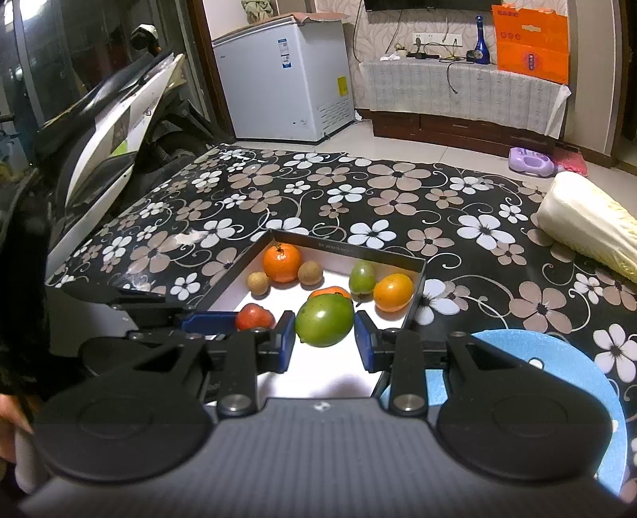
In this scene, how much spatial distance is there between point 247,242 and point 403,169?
28.4 cm

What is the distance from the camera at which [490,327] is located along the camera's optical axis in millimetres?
231

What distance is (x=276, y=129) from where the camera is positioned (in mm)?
1979

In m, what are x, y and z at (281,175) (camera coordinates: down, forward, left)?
(-0.128, 0.534, 0.077)

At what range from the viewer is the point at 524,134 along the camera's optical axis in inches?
49.79

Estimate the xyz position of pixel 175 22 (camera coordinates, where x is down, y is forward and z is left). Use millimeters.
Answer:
(-1783, 1641, 1181)

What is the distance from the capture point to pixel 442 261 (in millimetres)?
303

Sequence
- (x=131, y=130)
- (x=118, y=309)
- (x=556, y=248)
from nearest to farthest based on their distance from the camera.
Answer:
1. (x=118, y=309)
2. (x=556, y=248)
3. (x=131, y=130)

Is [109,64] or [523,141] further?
[109,64]

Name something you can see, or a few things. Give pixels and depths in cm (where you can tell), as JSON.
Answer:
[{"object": "scooter", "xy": [111, 132], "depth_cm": 82.3}, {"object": "large green fruit", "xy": [324, 321], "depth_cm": 13.8}, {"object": "blue round plate", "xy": [557, 370]}, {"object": "white freezer", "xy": [286, 75], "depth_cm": 164.1}]

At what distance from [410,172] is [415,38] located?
70.51 inches

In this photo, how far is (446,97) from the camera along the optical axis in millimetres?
1412

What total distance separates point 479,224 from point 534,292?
0.402 feet

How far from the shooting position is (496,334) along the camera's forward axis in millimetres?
189

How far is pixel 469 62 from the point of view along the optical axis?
1374 millimetres

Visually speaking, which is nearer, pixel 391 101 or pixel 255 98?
pixel 391 101

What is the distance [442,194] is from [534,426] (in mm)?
408

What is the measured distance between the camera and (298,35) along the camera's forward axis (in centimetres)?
141.8
